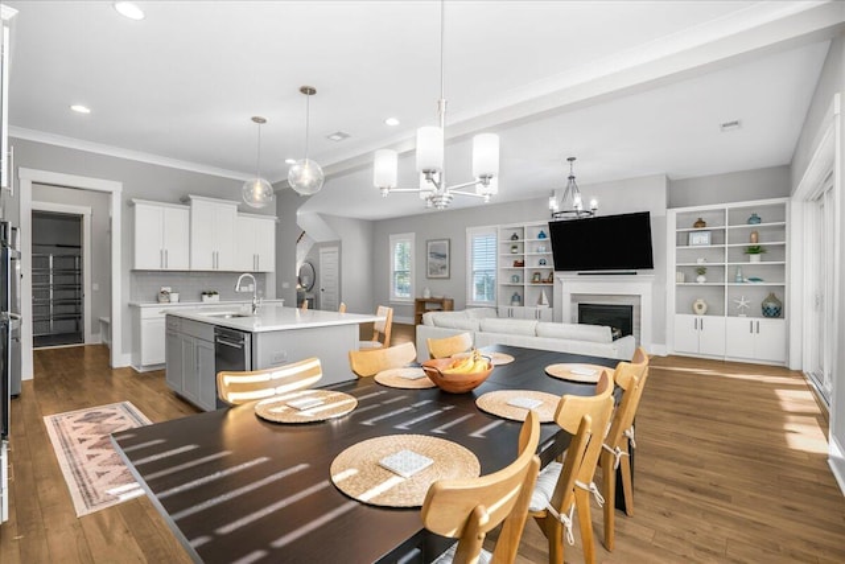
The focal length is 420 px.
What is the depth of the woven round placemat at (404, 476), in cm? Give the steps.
Edge pixels: (328, 471), (481, 471)
True span ≈ 38.9 cm
Span in the image = 481 - 328 = 153 px
Distance = focal length × true span / span in the image = 420 × 38.9 / 153 = 106.8 cm
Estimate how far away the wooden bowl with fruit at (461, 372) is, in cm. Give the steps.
Edge pixels: (428, 377), (493, 364)
True span ≈ 28.4 cm
Span in the image = √((493 - 428)² + (377 - 364)²) = 66 px
Distance = focal length × true span / span in the image = 420 × 28.4 / 66 = 180.7 cm
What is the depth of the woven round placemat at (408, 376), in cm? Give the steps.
Edge pixels: (373, 378), (430, 378)
True span ≈ 26.7 cm
Span in the image = 430 - 373 = 57 px
Distance = focal length × true span / span in the image = 420 × 26.7 / 57 = 196.7 cm
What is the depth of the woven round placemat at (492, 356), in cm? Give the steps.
Edge pixels: (455, 353), (513, 361)
True span ≈ 35.2 cm
Span in the image = √((513 - 455)² + (361 - 353)²) = 59 px
Distance = focal length × true span / span in the image = 420 × 35.2 / 59 = 250.6 cm
